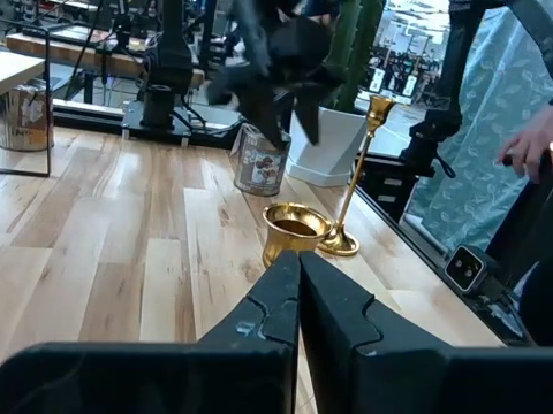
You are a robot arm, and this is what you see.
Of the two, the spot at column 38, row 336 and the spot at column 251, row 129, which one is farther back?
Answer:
The spot at column 251, row 129
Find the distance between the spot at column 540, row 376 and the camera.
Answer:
About 3.5 centimetres
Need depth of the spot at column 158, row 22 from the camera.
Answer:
About 64.6 centimetres
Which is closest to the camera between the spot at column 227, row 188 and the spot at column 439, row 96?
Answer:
The spot at column 227, row 188
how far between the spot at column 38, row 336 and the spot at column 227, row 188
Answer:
About 36.3 centimetres
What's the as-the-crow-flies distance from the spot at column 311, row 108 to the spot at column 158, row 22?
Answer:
About 35.2 centimetres
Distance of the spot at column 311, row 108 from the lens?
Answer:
About 49.6 centimetres
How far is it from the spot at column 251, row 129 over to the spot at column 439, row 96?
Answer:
About 47.6 centimetres
